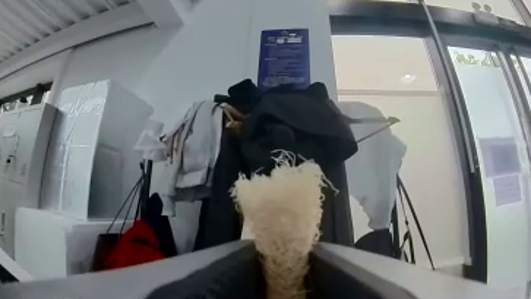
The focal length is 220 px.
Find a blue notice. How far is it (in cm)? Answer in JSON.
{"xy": [284, 56], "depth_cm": 128.9}
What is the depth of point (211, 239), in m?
0.620
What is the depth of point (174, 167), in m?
0.776
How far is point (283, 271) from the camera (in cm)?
8.7
